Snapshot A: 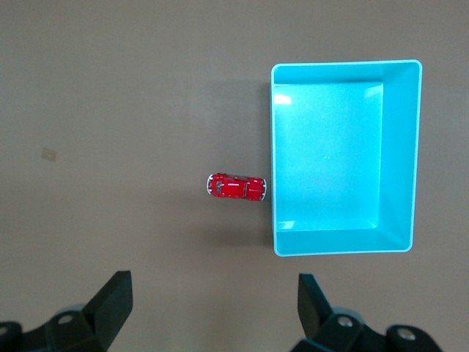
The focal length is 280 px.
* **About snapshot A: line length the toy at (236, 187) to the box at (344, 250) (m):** 0.222
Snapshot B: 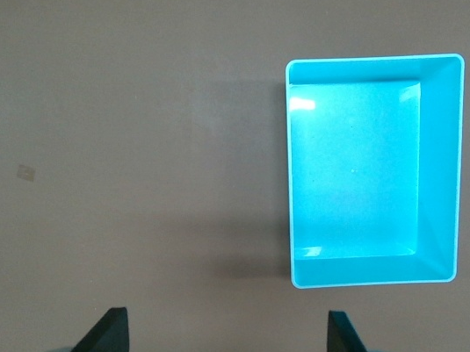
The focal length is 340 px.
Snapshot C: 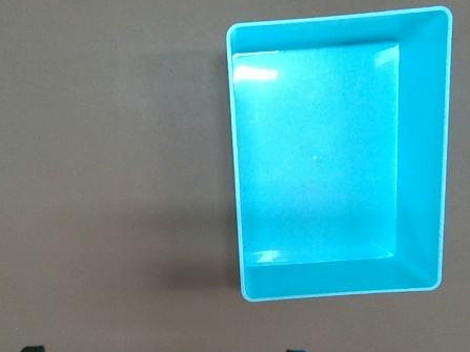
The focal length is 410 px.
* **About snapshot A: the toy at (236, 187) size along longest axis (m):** 0.118
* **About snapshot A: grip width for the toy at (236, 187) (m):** 0.042
